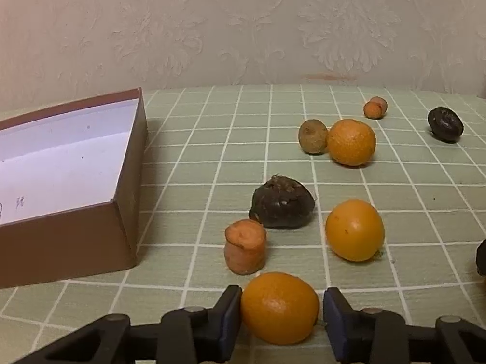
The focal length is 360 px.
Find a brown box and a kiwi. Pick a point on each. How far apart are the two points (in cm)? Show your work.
Brown box: at (32, 197), depth ~ 24.8 cm
Kiwi: at (313, 134), depth ~ 29.0 cm
Difference in the image plane ~ 24.1 cm
Depth difference = 29.0 - 24.8 = 4.2 cm
Straight-line distance = sqrt(difference in the image plane**2 + depth difference**2) = sqrt(24.1**2 + 4.2**2) = 24.5 cm
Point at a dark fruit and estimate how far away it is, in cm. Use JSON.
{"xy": [444, 123], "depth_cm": 32.2}
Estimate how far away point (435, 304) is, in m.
0.174
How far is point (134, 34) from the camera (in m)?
0.431
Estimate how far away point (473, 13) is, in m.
0.415
